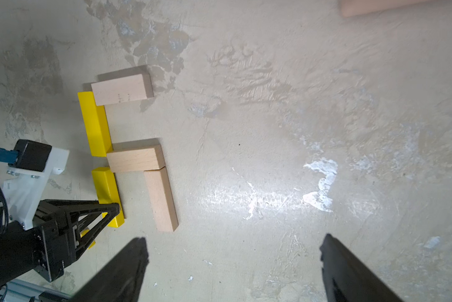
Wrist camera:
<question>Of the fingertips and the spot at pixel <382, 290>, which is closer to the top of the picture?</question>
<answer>the fingertips</answer>
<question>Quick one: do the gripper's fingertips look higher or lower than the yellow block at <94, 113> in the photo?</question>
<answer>lower</answer>
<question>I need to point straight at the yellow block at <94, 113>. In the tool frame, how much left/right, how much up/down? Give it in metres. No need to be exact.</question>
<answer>0.20 m to the left, 0.02 m down</answer>
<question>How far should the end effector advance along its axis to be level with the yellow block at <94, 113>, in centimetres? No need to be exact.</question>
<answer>22 cm</answer>
